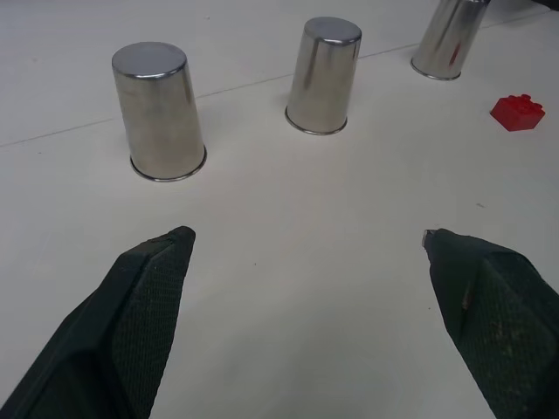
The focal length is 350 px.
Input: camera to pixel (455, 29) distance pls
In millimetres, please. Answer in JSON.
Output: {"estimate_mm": 346}
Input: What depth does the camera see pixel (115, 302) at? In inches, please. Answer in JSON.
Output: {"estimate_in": 2.4}
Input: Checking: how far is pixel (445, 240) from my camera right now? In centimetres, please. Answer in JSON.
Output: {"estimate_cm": 8.9}
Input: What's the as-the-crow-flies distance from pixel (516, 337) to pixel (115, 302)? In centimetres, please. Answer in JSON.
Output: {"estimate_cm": 7.4}
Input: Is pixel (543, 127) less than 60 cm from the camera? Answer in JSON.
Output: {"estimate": true}
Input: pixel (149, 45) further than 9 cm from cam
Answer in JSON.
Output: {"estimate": true}
